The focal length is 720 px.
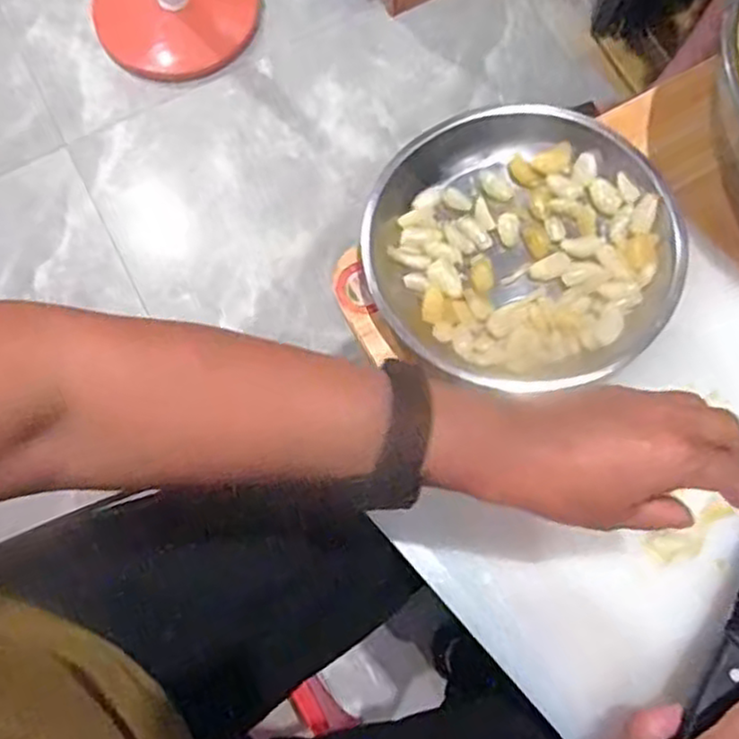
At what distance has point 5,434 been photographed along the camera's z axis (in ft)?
0.843

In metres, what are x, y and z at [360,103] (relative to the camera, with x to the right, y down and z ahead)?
(-0.016, -0.438, 1.187)

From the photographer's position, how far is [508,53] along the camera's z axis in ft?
3.975

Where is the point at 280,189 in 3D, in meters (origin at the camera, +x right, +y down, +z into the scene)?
(-0.144, -0.290, 1.164)

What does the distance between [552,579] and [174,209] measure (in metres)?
0.893

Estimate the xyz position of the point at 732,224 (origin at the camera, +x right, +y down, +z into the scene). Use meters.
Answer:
(0.282, -0.112, 0.560)

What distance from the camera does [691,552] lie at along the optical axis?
0.480 m

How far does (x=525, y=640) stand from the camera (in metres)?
0.483

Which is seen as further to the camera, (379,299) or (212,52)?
(212,52)

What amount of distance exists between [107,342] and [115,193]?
0.989 metres

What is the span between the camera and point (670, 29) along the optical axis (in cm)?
114.6

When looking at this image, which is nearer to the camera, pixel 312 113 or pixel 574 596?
pixel 574 596

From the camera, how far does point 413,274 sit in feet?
1.751

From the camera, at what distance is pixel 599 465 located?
1.151 feet

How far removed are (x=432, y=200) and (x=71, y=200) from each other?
83.0 cm

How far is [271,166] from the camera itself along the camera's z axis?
1175 millimetres

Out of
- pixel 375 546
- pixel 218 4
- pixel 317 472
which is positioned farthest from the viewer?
pixel 218 4

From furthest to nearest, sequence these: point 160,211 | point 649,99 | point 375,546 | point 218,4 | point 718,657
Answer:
1. point 218,4
2. point 160,211
3. point 649,99
4. point 375,546
5. point 718,657

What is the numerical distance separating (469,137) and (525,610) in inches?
13.72

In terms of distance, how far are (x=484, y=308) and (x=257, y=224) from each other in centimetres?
70.1

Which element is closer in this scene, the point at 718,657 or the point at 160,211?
the point at 718,657

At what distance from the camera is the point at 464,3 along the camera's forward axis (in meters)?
1.259

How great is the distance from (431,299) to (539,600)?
22.2 centimetres
